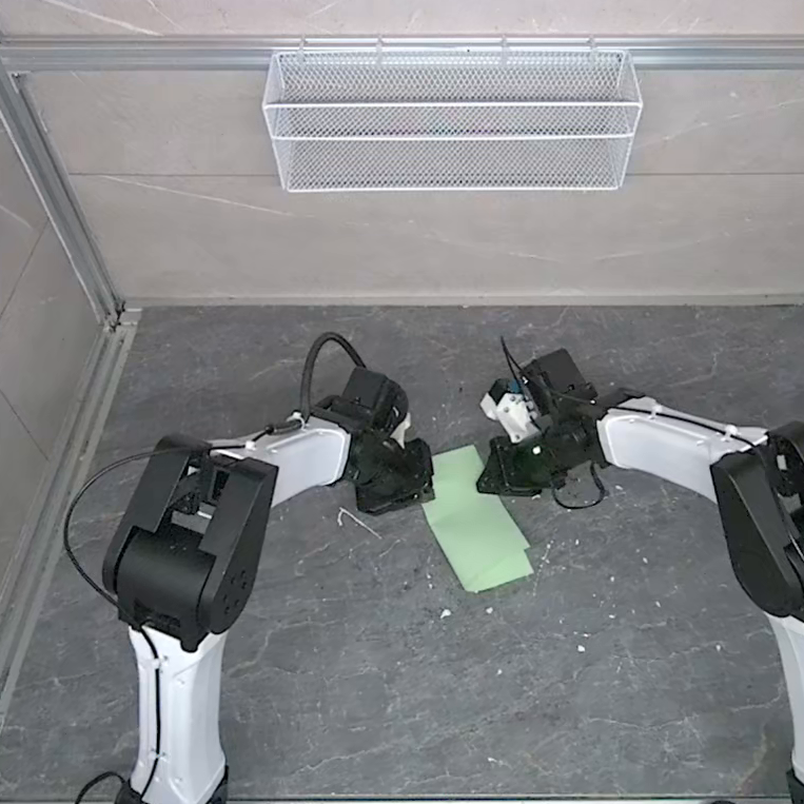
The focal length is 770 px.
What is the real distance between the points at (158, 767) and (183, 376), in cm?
62.7
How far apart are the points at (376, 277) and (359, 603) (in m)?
0.532
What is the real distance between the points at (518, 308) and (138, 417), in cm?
59.7
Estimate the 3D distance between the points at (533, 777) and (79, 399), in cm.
84.4
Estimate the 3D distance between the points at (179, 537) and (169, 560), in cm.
1.8
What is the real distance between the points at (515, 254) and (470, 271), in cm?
8.0
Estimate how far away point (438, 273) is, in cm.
123.2
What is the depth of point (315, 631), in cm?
89.4
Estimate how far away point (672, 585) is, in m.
0.933
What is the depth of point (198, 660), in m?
0.570
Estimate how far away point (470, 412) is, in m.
1.101
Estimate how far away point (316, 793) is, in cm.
78.6
